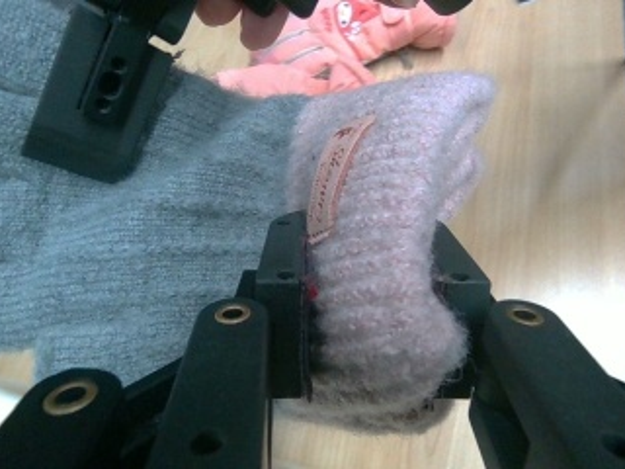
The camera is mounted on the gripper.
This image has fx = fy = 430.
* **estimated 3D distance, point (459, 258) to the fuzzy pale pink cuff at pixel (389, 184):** 2.1 centimetres.
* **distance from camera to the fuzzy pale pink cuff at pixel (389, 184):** 8.9 centimetres.
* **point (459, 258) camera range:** 8.6 centimetres.
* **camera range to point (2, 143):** 12.4 centimetres.
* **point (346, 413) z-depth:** 8.9 centimetres.
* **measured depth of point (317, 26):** 41.6 centimetres.
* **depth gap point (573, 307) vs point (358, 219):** 20.0 centimetres.
